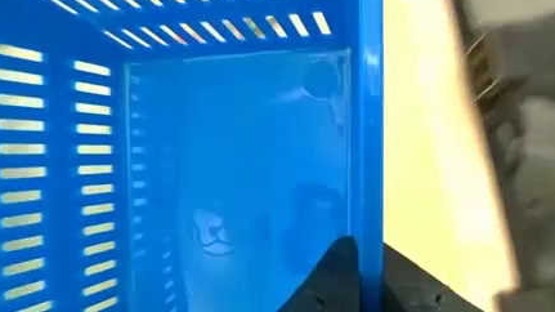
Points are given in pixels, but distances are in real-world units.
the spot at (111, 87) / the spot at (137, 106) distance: 14 millimetres.
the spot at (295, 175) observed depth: 181 millimetres.
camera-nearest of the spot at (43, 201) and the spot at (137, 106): The spot at (43, 201).
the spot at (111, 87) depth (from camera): 204 millimetres.
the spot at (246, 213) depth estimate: 187 millimetres.
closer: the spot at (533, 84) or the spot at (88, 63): The spot at (88, 63).
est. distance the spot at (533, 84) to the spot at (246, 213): 255 millimetres.
